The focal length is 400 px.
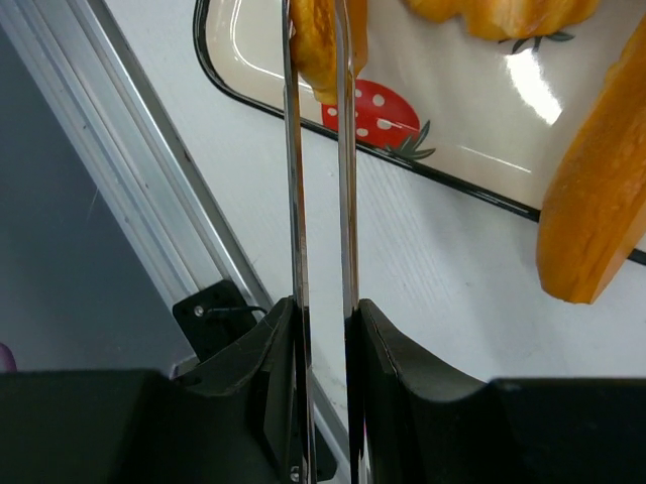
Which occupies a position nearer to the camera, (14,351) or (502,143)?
(502,143)

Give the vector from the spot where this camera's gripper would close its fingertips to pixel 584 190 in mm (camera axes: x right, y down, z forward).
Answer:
(120, -45, 34)

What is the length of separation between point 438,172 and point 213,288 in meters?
0.204

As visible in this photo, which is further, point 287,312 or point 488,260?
point 488,260

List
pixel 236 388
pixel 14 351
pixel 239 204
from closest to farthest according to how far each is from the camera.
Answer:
pixel 236 388 < pixel 239 204 < pixel 14 351

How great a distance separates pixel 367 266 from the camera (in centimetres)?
29.1

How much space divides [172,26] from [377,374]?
301 millimetres

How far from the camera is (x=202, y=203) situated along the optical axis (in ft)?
1.050

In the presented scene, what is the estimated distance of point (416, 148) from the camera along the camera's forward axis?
0.250 meters

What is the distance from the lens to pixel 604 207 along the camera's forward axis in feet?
0.585

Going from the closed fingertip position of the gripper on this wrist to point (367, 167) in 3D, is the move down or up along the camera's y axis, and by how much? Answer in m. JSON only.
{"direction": "up", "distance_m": 0.072}

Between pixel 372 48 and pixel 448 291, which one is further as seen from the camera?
pixel 448 291

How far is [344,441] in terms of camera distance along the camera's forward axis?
13.62 inches

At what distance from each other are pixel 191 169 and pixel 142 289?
5.02 inches

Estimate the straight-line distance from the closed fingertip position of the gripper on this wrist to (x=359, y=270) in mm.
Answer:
146

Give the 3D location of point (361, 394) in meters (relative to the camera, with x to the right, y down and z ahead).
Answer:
(0.010, 0.047, 0.126)

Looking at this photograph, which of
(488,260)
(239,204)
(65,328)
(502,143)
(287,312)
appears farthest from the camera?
(65,328)

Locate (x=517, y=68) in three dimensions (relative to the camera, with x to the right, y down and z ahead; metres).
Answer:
(0.106, -0.103, 0.223)

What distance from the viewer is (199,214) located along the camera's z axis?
322mm

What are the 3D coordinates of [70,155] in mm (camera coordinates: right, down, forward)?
(-231, -82, 348)

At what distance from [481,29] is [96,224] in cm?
34.5

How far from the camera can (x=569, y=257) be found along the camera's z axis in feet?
0.646

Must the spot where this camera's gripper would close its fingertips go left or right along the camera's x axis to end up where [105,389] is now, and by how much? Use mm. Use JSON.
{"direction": "left", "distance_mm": 17}

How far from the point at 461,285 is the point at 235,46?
0.225m

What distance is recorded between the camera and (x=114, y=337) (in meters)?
0.398

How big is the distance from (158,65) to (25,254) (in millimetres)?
257

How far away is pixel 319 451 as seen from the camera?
35.5cm
